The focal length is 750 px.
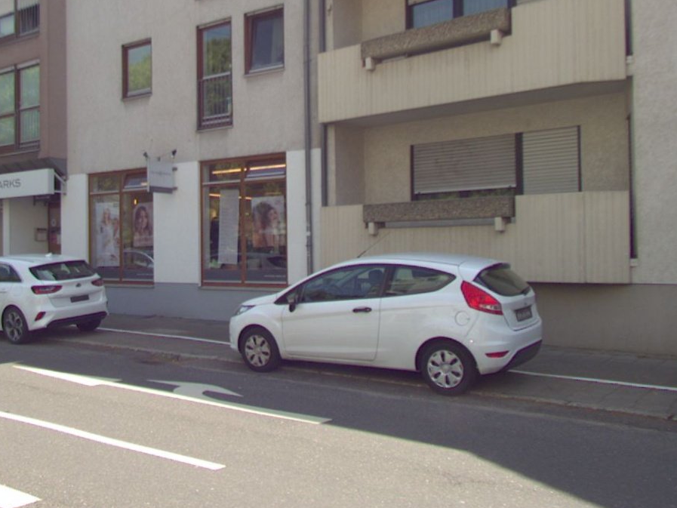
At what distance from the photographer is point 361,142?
14782mm

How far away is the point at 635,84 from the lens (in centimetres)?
1125

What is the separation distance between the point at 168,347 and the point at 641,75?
7985mm

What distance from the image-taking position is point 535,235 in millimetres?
11705

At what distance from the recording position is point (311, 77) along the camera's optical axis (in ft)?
46.8

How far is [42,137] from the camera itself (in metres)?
17.1

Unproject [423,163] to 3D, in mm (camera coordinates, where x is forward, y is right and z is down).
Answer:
(14229, 1490, -1609)

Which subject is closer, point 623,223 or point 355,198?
point 623,223

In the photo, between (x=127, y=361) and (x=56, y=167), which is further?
(x=56, y=167)

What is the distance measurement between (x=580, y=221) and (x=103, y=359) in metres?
7.24

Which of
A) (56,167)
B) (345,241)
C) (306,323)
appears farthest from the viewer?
(56,167)

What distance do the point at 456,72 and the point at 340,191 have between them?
307 centimetres

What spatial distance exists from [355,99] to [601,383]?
628 centimetres

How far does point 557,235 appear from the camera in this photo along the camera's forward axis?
37.9ft

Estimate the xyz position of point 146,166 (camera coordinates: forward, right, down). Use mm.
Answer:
(16369, -4262, -1898)

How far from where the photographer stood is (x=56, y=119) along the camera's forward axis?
1736cm

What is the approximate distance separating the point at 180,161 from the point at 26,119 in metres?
4.94

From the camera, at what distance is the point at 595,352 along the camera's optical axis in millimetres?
11618

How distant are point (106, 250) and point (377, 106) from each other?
775cm

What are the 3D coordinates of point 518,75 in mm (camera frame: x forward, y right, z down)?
(11799, 2596, -2574)

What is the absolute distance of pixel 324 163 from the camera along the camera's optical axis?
13958mm

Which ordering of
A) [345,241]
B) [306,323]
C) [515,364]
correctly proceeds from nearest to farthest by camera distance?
1. [515,364]
2. [306,323]
3. [345,241]

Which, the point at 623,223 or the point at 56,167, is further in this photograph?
the point at 56,167
